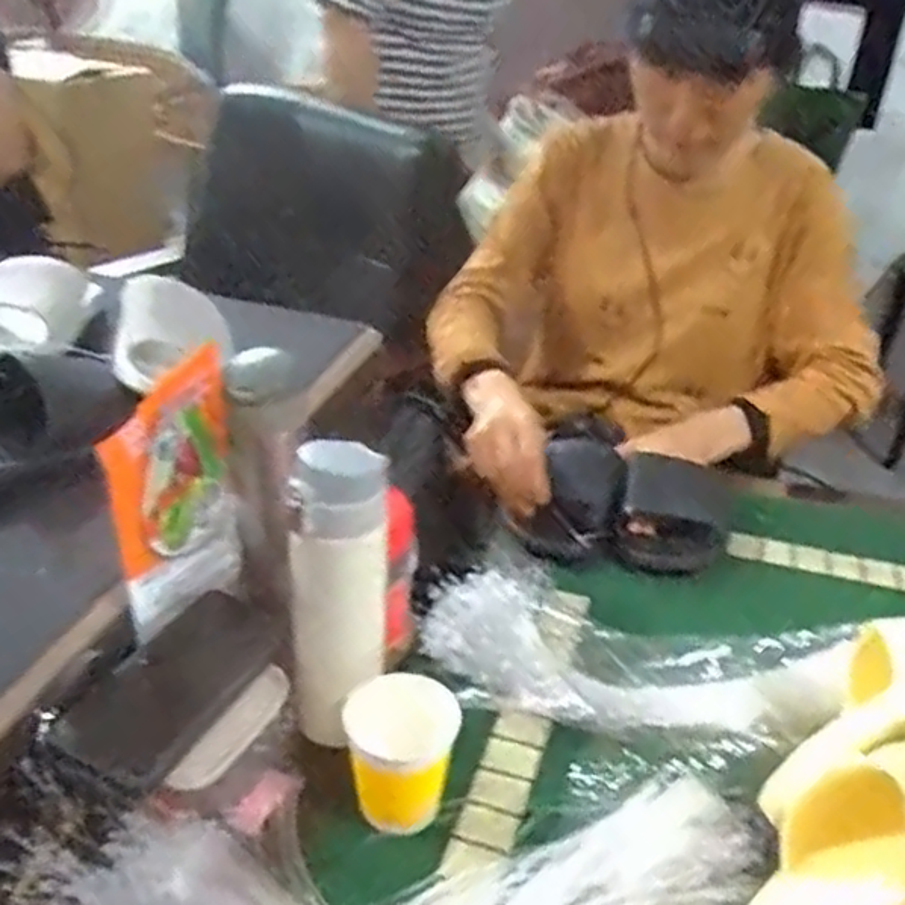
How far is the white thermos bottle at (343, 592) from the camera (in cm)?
63.7
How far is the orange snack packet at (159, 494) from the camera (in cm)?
68.2
